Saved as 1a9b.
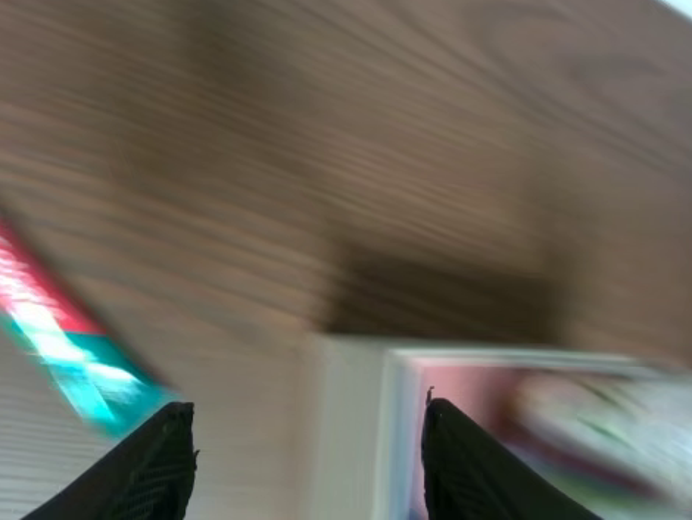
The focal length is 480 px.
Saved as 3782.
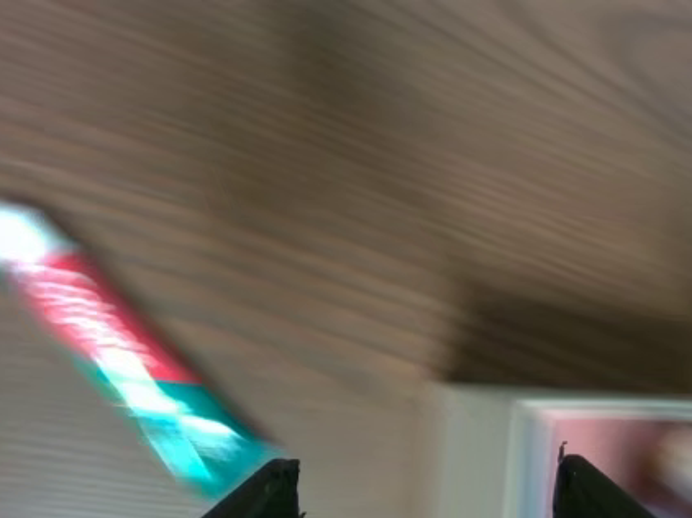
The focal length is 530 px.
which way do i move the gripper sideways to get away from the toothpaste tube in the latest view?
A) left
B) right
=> B)
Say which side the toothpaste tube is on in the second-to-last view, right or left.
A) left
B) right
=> A)
